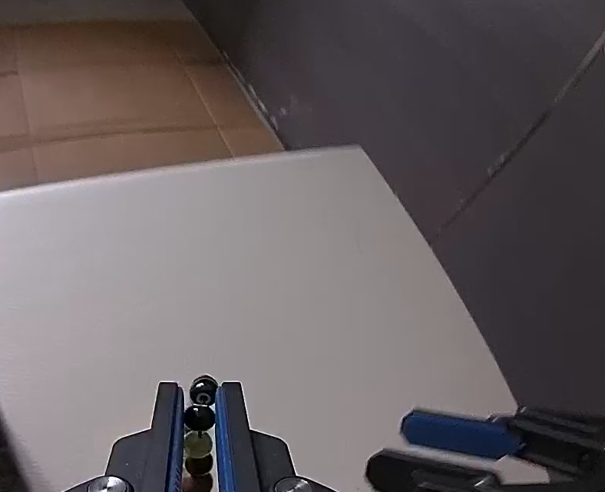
spatial distance the spot at x=573, y=417 to the spot at x=405, y=463 (inches):
4.4
3D distance between the spot at x=94, y=83 and the spot at x=57, y=307 (inches):
36.7
camera-to-spot at x=94, y=83 distance (inches):
38.9
distance from camera to the spot at x=573, y=417 (inches):
8.1
the spot at x=18, y=412–the spot at x=0, y=376 distance (inches):
0.9
